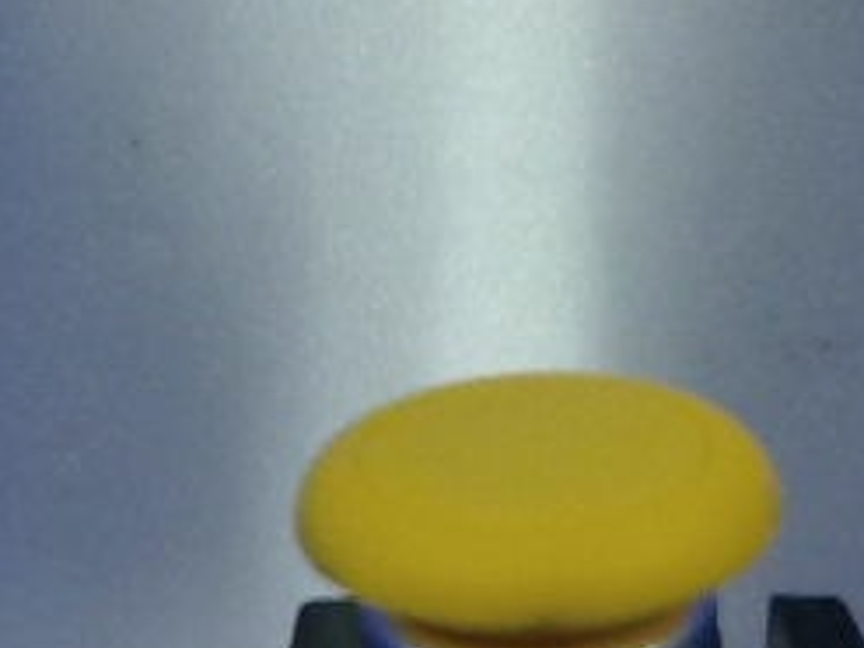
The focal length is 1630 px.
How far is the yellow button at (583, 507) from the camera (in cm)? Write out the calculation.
Physical size ≈ 4.3 cm
Edge pixels: (299, 507), (778, 507)
Size in pixels = 778 - 299 = 479 px
Distance from the camera = focal length * physical size / size in pixels = 1630 * 4.3 / 479 = 14.6 cm
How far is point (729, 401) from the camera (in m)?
0.220
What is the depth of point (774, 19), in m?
0.220
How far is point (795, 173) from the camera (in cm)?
22.0
